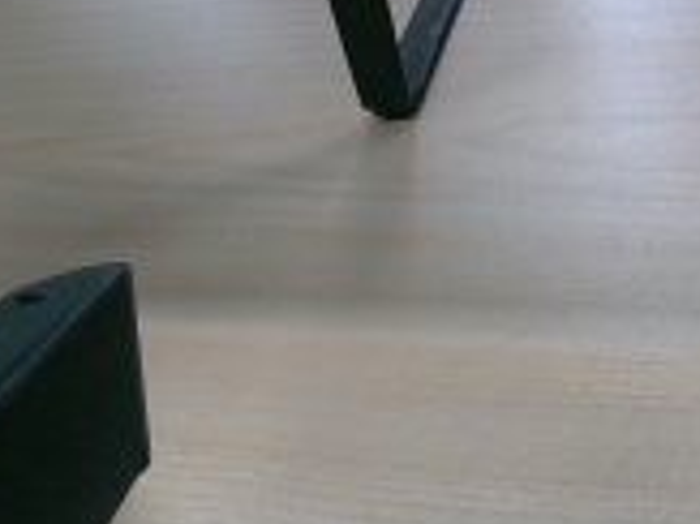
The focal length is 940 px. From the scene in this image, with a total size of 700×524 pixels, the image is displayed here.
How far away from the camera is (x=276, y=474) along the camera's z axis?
0.409 feet

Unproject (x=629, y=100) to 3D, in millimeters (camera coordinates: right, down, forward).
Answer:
(50, -29, 163)

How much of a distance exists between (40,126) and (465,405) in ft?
0.426

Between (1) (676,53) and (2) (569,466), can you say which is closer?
(2) (569,466)

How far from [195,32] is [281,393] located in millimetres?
121

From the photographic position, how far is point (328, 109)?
0.186 metres

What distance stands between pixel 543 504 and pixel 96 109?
0.142m

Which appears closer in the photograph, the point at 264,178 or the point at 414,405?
the point at 414,405

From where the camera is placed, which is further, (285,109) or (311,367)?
(285,109)

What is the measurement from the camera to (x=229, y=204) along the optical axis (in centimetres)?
17.1

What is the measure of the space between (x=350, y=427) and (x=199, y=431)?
0.022m

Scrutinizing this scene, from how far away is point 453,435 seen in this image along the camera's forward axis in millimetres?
121

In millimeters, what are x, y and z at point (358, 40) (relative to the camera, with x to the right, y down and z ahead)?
(2, -39, 163)

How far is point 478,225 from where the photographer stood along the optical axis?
0.149 metres

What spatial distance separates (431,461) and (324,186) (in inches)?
2.53

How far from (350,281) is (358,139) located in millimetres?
38

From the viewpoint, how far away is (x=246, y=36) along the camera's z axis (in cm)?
21.9

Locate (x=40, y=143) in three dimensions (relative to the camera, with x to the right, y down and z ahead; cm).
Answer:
(-6.5, -2.5, 20.6)

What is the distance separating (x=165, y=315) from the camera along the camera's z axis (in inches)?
6.05

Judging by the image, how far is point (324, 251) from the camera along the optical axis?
0.155 meters

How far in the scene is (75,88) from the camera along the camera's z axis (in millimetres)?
221
